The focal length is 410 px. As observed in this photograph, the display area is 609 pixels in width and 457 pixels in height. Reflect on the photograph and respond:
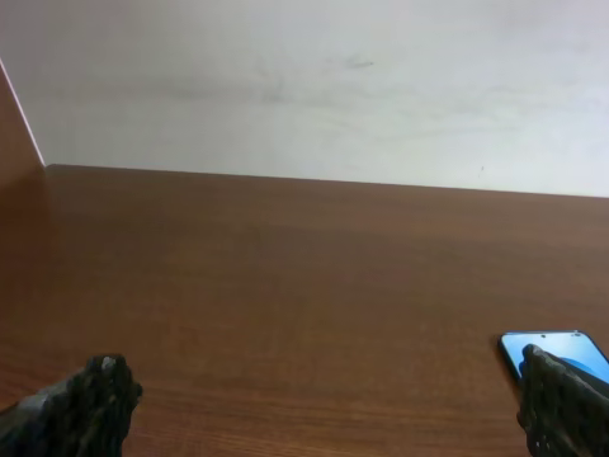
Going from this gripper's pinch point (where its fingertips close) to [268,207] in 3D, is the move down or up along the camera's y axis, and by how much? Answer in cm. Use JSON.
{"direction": "up", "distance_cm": 6.2}

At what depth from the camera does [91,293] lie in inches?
15.78

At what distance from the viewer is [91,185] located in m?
0.623

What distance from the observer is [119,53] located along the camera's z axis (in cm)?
59.3

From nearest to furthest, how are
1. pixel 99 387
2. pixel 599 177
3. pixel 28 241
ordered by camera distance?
pixel 99 387 → pixel 28 241 → pixel 599 177

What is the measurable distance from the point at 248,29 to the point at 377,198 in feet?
0.924

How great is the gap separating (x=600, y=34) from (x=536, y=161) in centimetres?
16.8

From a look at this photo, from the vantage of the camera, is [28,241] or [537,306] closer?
[537,306]

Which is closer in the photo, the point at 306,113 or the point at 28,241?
the point at 28,241

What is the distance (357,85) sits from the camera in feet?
1.816

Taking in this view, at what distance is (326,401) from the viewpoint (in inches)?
11.34

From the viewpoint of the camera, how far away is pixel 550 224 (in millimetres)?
499

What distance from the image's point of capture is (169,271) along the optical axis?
431 millimetres

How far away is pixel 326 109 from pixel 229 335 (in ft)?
1.165

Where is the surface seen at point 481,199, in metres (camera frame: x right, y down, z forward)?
(0.249, -0.040, 0.564)

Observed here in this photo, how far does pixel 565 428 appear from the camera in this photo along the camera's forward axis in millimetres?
79

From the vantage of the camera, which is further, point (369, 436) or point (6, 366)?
point (6, 366)

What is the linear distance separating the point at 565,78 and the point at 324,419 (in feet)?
1.659

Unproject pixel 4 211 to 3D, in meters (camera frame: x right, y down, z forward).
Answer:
(-0.390, -0.022, 0.558)

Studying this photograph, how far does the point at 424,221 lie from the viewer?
1.678 ft

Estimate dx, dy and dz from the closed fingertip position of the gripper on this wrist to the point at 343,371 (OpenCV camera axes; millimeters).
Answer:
(24, 74, 216)

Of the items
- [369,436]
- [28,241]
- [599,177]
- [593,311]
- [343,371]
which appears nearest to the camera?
[369,436]

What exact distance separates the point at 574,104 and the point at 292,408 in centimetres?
51.4

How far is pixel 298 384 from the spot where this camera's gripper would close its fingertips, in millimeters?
222

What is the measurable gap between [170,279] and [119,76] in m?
0.357

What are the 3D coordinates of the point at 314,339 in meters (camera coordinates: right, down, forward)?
(0.008, 0.092, 0.341)

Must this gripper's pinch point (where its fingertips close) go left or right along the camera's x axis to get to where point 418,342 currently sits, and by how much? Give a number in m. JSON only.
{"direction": "right", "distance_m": 0.089}
